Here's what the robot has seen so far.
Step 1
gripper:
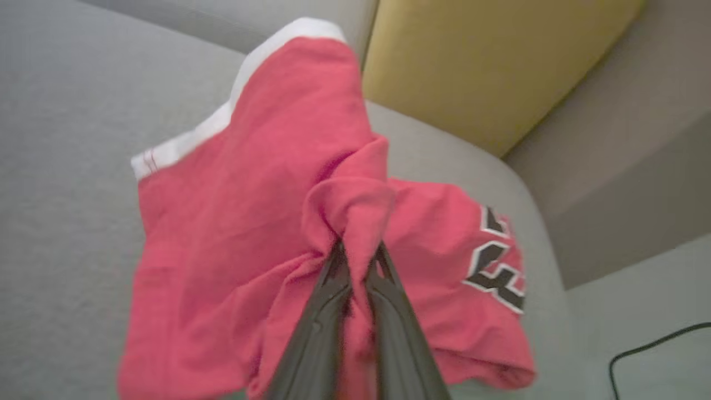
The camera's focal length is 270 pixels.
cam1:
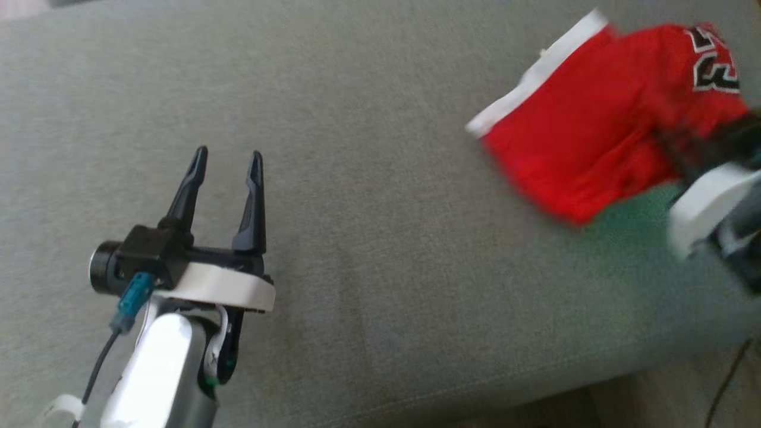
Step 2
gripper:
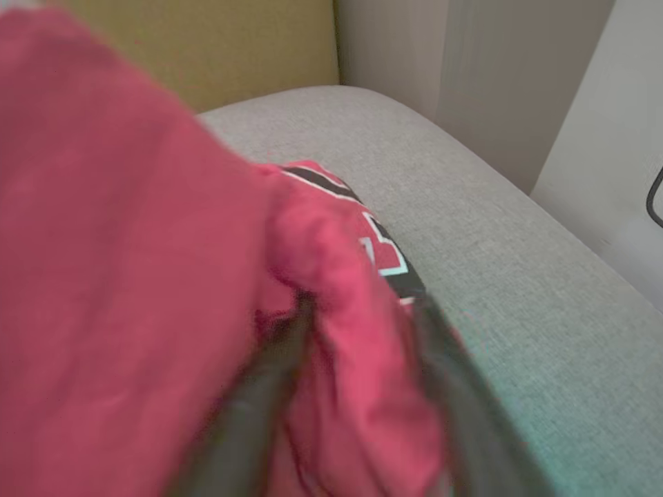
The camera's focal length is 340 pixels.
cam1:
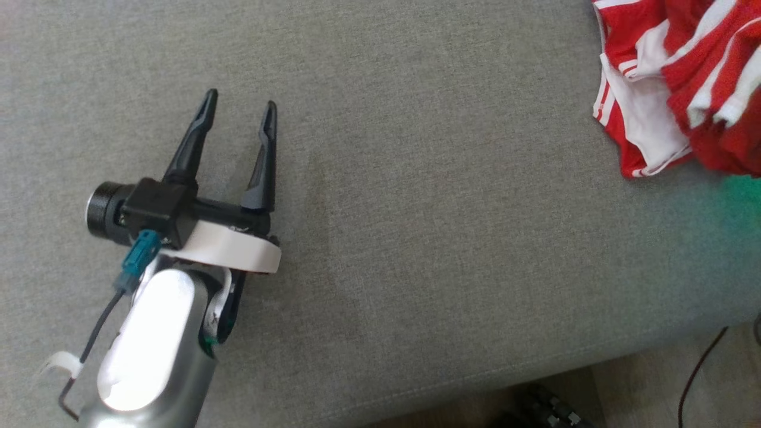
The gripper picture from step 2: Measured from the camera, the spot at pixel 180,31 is 33.0 centimeters away.
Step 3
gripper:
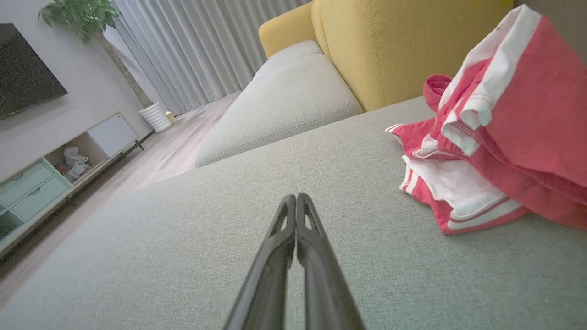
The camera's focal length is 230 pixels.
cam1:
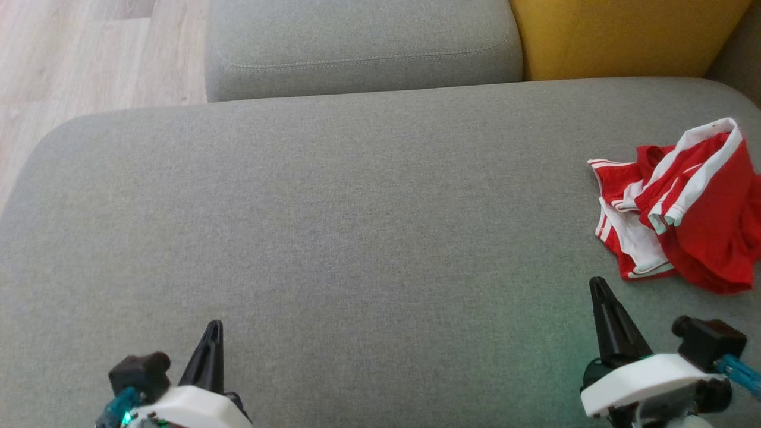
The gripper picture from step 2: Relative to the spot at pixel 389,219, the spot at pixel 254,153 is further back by 5.4 centimeters.
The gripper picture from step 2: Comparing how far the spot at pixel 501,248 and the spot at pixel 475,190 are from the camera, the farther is the spot at pixel 475,190.
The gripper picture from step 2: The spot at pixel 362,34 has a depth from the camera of 38.9 centimeters.
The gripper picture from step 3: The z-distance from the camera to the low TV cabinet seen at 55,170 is 179.9 centimeters.
